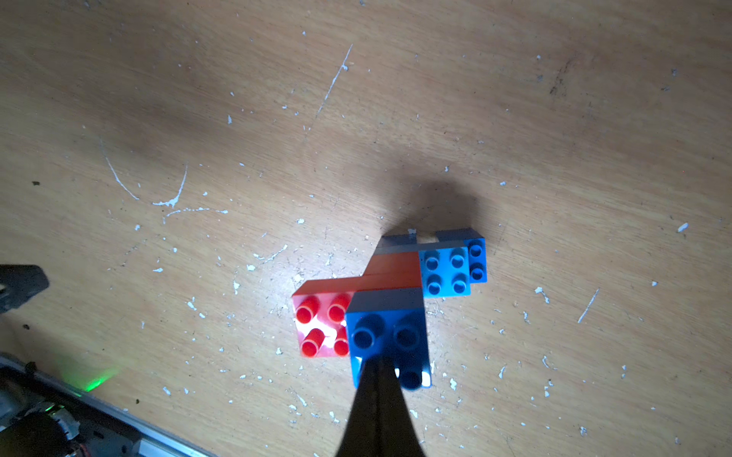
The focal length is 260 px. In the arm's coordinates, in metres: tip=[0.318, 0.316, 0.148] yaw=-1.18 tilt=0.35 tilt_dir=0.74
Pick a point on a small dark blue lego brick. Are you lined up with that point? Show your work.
Small dark blue lego brick: at (384, 315)
Going straight down, the gripper lands at: (391, 264)
Error right in the picture ≈ 0.005 m, after correcting for the viewing angle (in raw pixels, the point is left of the landing spot)
Error up in the picture ≈ 0.022 m, after correcting for the viewing angle (in raw pixels, the point is below the landing spot)
Picture right, in the arm's axes = (cos(yaw), sin(yaw)) = (cos(-1.18), sin(-1.18)) = (0.381, -0.925)
Picture up, in the arm's axes = (-sin(yaw), cos(yaw)) = (0.925, 0.381)
Move = error right × picture right + error up × picture up = 0.005 × (0.381, -0.925) + 0.022 × (0.925, 0.381) = (0.022, 0.004) m
New position = tip + move = (0.318, 0.316) + (0.022, 0.004) = (0.340, 0.320) m
Distance to move = √(0.022² + 0.004²) = 0.022 m
Lined up (within 0.02 m)? 0.022 ≥ 0.02, so no
